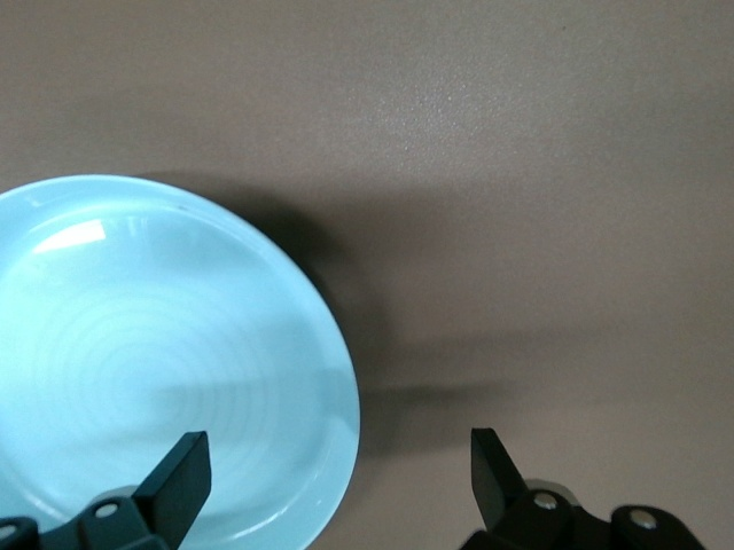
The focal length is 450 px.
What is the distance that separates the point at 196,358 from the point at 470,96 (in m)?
0.152

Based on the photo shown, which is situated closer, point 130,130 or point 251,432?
point 130,130

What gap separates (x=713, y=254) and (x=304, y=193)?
0.163 meters

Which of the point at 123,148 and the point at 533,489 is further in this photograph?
the point at 123,148

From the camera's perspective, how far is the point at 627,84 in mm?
160

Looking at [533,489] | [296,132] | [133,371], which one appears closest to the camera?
[533,489]

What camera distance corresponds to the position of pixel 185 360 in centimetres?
18.9

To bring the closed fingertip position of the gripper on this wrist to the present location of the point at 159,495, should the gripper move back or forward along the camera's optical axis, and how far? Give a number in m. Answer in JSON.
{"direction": "back", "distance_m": 0.049}

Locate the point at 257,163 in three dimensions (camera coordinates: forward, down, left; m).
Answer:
(0.171, -0.044, 0.043)

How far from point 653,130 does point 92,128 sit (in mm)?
212

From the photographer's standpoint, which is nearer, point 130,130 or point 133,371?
point 130,130

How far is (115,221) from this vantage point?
17.5 centimetres

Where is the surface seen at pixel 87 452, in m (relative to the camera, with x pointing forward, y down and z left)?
(0.200, 0.080, 0.129)

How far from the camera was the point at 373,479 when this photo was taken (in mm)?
200

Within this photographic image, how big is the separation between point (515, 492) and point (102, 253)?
0.172m

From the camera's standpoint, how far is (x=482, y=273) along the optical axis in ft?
0.582

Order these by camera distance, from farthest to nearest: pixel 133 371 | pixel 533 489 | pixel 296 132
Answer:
pixel 133 371 > pixel 296 132 > pixel 533 489

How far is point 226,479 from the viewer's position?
7.91 inches

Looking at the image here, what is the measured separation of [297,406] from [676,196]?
0.174 meters

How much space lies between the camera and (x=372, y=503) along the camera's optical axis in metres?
0.203

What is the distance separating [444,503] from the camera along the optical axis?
7.94 inches

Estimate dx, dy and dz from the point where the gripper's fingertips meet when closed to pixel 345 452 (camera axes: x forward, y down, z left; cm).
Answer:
(2.3, 1.4, -0.1)

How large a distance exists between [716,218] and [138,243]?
0.745 ft

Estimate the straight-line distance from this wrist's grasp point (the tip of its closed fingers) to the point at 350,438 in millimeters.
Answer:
23

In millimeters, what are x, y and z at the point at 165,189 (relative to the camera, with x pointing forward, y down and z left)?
(162, -32, 75)

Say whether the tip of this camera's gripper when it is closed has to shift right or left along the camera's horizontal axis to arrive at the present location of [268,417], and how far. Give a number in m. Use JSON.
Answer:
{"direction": "left", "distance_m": 0.033}

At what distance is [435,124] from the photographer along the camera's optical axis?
165mm
